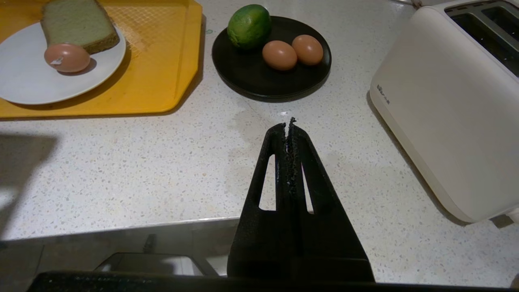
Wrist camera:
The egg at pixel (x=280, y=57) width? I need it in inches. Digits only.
2.1
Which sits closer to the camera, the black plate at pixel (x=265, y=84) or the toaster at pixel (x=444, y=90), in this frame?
toaster
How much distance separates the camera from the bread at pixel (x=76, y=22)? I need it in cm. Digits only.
43.3
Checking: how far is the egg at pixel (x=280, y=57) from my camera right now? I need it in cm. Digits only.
41.1
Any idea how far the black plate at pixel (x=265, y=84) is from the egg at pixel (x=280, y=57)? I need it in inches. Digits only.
1.9
